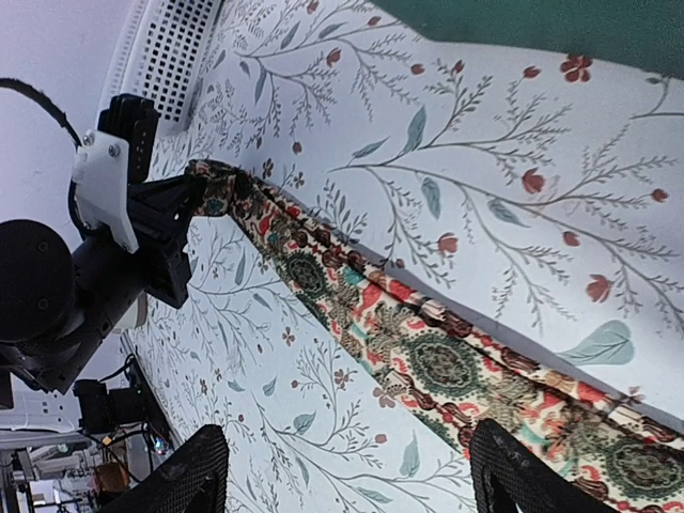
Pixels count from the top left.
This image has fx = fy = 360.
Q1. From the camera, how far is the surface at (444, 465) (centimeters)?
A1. 17.0

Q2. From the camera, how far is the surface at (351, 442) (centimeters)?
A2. 21.7

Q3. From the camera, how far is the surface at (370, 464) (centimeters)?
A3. 20.5

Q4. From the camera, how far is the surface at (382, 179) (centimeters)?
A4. 20.8

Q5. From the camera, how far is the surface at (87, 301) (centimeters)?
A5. 18.0

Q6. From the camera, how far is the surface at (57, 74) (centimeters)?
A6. 43.9

